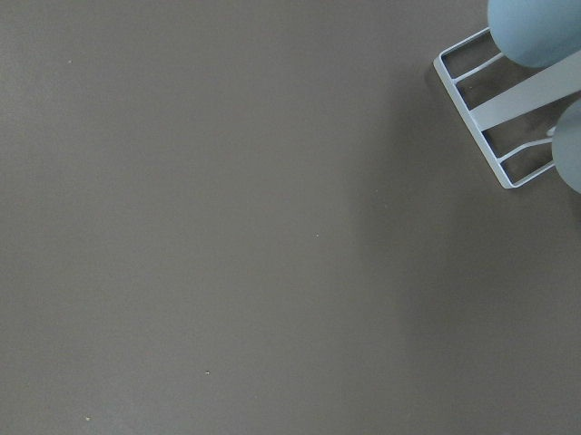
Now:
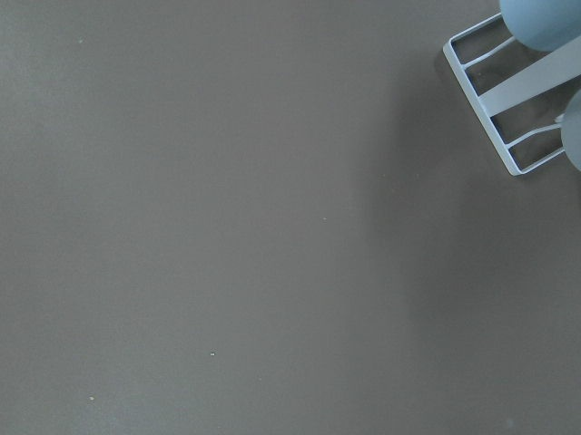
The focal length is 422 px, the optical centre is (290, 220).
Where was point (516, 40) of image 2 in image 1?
[504, 56]
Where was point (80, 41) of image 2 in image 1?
[70, 61]
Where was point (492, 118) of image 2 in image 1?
[484, 132]
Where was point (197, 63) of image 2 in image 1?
[188, 82]
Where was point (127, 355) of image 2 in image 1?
[122, 375]
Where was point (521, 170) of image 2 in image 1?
[513, 184]
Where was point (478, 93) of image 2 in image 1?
[470, 108]
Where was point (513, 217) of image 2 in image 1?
[506, 230]
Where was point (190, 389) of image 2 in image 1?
[185, 408]
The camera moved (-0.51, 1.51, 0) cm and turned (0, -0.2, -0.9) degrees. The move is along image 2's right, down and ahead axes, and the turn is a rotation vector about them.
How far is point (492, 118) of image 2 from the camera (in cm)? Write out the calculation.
Same point in image 1: (484, 132)
Lens distortion: small
Without the rotation = (484, 132) rotated by (0, 0.2, 0.9) degrees = (487, 135)
Disparity in y = 135 - 118 = 17 px
Pixels from centre = 135 - 220 = -85 px
Depth = (focal length * move down - pixels from centre * move ahead) / disparity = (422 * 1.51 - (-85) * 0) / 17 = (637.22 - 0) / 17 = 637.22 / 17 = 37.5 cm
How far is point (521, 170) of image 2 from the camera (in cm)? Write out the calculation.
Same point in image 1: (513, 184)
Lens distortion: small
Without the rotation = (513, 184) rotated by (0, 0.2, 0.9) degrees = (515, 187)
Disparity in y = 187 - 170 = 17 px
Pixels from centre = 187 - 220 = -33 px
Depth = (focal length * move down - pixels from centre * move ahead) / disparity = (422 * 1.51 - (-33) * 0) / 17 = (637.22 - 0) / 17 = 637.22 / 17 = 37.5 cm
